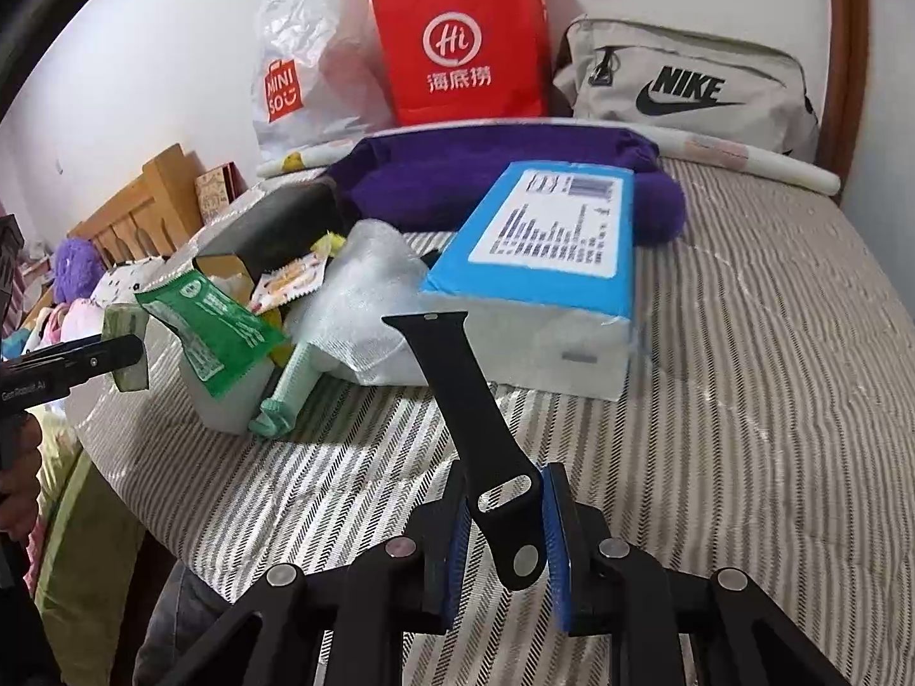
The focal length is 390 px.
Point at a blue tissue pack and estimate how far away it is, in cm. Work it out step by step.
Pixel: (540, 263)
Edge pixels: (431, 269), (632, 284)
Apparent span = sqrt((632 - 431)**2 + (284 - 269)**2) = 202 px
True span ~ 8.6 cm
Distance = focal length * true span / apparent span = 390 * 8.6 / 202 = 16.6 cm
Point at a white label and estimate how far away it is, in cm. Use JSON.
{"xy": [557, 221], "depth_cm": 18.3}
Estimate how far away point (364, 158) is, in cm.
41.4
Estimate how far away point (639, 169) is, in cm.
26.6
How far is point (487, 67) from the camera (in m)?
0.414
